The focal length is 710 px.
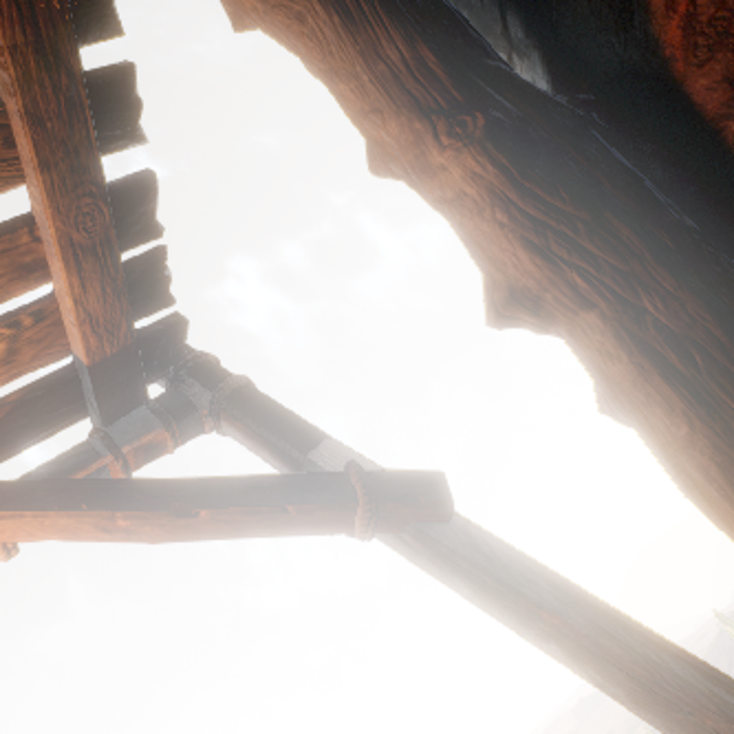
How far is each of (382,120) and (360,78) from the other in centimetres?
13

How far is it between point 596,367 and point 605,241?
299 millimetres

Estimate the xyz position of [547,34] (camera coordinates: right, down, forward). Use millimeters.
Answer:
(480, -921, 2025)

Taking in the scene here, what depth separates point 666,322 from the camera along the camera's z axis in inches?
66.3

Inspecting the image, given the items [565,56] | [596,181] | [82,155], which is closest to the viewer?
[596,181]

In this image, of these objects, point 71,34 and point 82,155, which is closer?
point 71,34

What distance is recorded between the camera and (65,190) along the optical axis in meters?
2.61

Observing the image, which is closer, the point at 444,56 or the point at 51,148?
the point at 444,56

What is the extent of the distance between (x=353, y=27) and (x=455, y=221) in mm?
605

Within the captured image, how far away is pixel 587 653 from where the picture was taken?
2.65 meters

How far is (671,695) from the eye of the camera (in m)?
2.51

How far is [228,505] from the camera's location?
9.35ft

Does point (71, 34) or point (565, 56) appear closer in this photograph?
point (565, 56)

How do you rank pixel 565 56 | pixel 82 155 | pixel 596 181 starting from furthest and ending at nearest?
pixel 82 155 > pixel 565 56 > pixel 596 181

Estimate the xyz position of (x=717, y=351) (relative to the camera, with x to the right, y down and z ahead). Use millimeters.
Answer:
(733, -37, 1650)

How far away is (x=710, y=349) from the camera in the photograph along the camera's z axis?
1.65 m

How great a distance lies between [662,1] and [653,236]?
51 cm

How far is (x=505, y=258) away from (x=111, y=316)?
1.96 metres

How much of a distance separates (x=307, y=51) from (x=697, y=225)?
1135 mm

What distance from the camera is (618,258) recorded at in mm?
1707

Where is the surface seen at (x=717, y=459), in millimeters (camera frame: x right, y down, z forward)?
(735, 196, 1660)

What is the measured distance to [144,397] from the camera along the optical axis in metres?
3.46

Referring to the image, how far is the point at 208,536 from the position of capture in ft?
9.53
